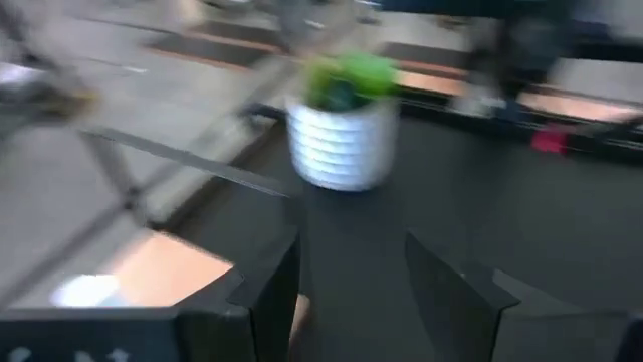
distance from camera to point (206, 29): 3.50 meters
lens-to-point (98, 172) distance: 1.86 meters
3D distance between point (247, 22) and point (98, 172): 2.54 meters
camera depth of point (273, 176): 0.49 meters
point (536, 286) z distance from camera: 0.35 meters
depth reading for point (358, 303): 0.34 meters
